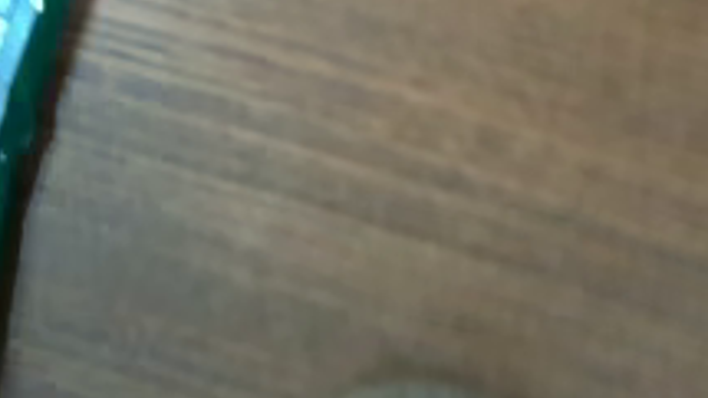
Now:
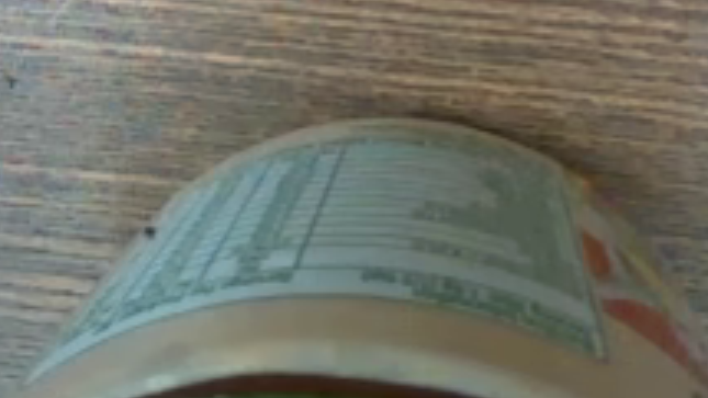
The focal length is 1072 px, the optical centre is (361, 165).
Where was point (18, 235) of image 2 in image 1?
[175, 368]
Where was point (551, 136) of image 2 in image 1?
[480, 375]
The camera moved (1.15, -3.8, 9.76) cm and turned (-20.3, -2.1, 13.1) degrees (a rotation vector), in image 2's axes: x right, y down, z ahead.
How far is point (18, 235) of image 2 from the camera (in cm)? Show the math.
Same point in image 1: (175, 368)
Lens distortion: small
Corrected for the turn = (175, 368) rotated by (20.3, 2.1, -13.1) degrees = (224, 19)
Shift in y = 19 - 235 = -216 px
Pixels from centre = 19 - 165 = -146 px
Depth = (focal length × move down - pixels from centre × move ahead) / shift = (1072 × (-3.8) - (-146) × 9.76) / (-216) = (-4073.6 - (-1424.96)) / (-216) = -2648.64 / (-216) = 12.3 cm
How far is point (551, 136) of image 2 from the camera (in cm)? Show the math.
Same point in image 1: (480, 375)
Lens distortion: small
Corrected for the turn = (480, 375) rotated by (20.3, 2.1, -13.1) degrees = (521, -43)
Shift in y = -43 - 136 = -179 px
Pixels from centre = -43 - 165 = -208 px
Depth = (focal length × move down - pixels from centre × move ahead) / shift = (1072 × (-3.8) - (-208) × 9.76) / (-179) = (-4073.6 - (-2030.08)) / (-179) = -2043.52 / (-179) = 11.4 cm
